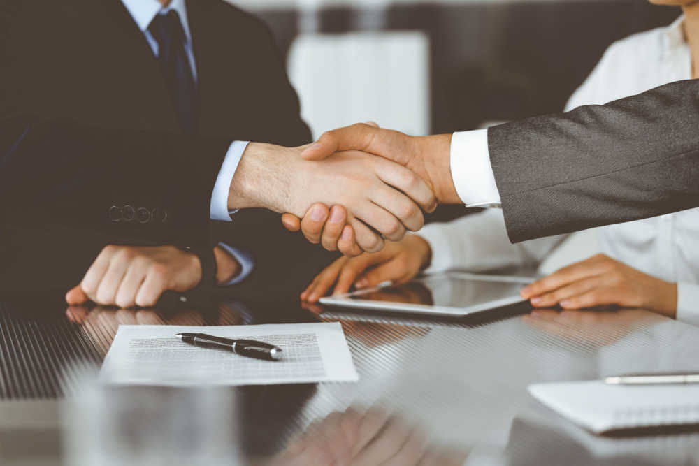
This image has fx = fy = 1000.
The range from the camera to the white shirt cuff near 226,182 is 117 centimetres.
Looking at the dark navy tie and the tablet computer, the camera sits closer to the tablet computer.
The segment joining the black pen near 233,346 and the white shirt cuff near 226,182 has a length of 32 centimetres.
